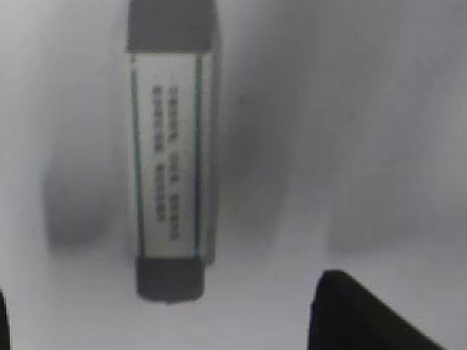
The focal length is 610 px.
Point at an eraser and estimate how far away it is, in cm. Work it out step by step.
Pixel: (172, 36)
Edge pixels: (129, 144), (213, 144)
Apparent span = 213 - 129 = 84 px
True span ≈ 1.6 cm
Depth = focal length · true span / apparent span = 610 · 1.6 / 84 = 11.6 cm
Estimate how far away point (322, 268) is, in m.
0.144
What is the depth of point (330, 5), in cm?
11.2
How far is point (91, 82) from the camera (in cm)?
12.2
